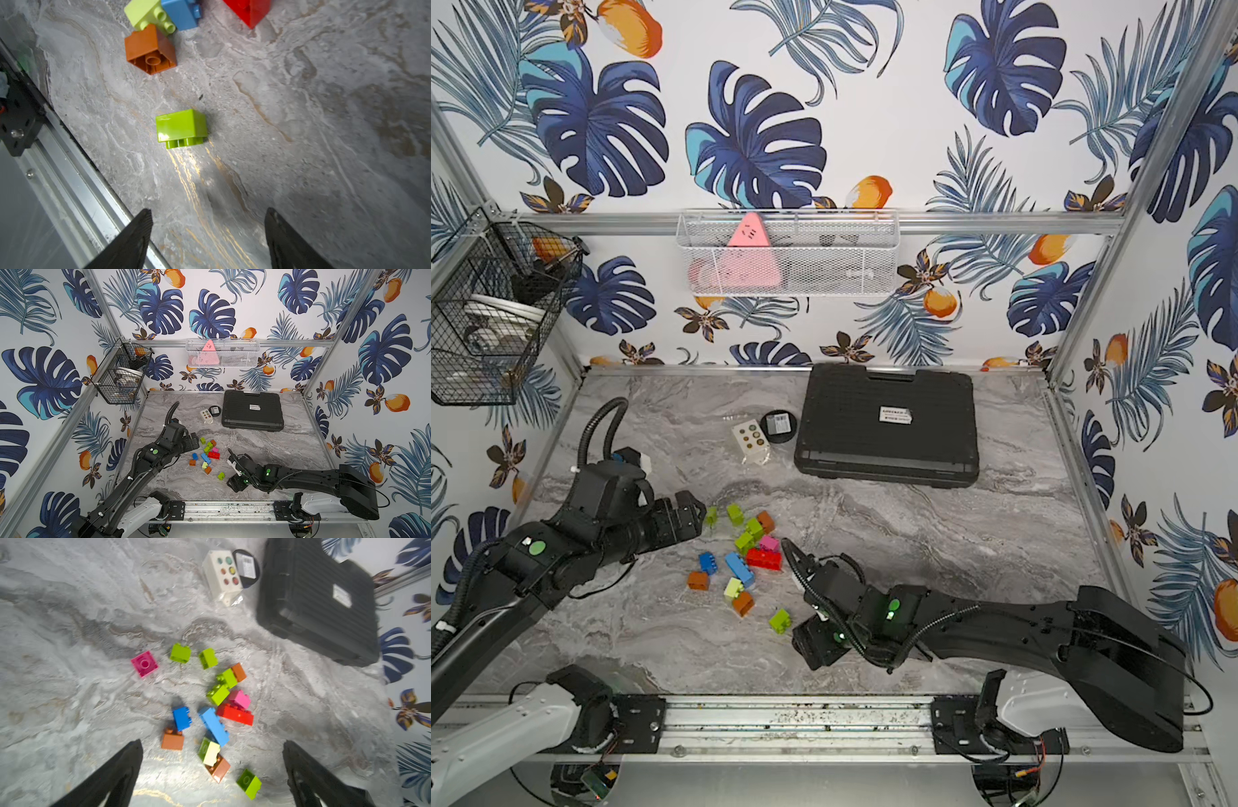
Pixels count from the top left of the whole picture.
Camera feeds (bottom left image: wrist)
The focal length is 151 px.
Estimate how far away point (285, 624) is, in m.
0.324
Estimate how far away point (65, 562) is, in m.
0.244
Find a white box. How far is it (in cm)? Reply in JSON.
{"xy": [222, 575], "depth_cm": 30.8}
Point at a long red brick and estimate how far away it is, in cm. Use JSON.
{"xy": [235, 714], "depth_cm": 27.8}
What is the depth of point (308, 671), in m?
0.414
